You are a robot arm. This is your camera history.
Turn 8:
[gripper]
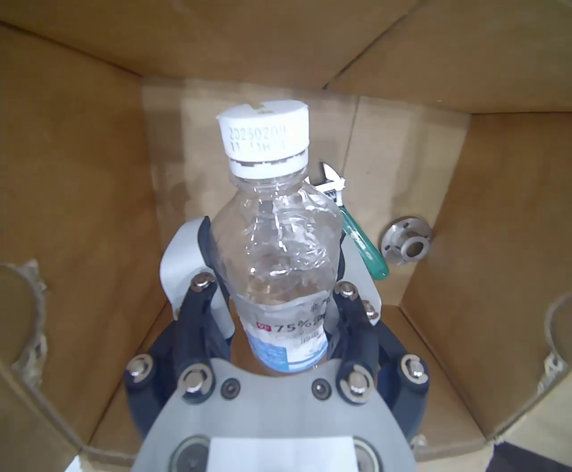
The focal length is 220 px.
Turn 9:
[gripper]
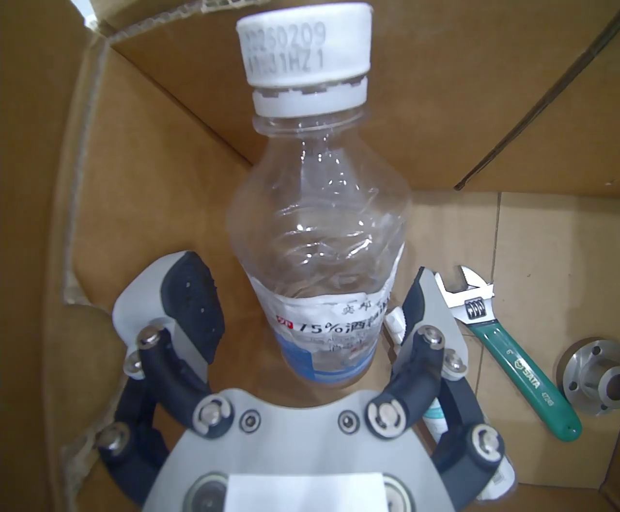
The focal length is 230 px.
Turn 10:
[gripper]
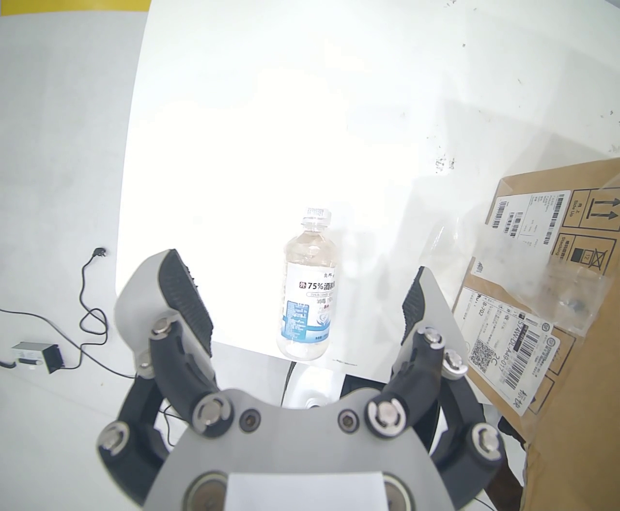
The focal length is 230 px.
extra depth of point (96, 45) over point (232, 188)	55.1cm
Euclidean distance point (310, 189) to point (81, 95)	127.7cm
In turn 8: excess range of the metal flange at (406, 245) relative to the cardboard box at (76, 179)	9.0cm
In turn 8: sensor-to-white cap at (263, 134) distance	7.2cm
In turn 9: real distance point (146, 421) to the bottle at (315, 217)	8.6cm
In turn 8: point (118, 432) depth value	13.9cm
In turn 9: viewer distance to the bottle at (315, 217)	7.1cm
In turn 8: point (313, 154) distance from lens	19.5cm
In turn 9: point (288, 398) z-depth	20.6cm
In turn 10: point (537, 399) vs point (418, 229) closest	Point (537, 399)
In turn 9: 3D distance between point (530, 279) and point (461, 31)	17.7cm
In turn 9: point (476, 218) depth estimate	17.6cm
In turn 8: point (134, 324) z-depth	18.6cm
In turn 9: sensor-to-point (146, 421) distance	7.1cm
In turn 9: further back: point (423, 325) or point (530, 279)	Point (530, 279)
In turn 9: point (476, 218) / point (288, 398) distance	21.9cm
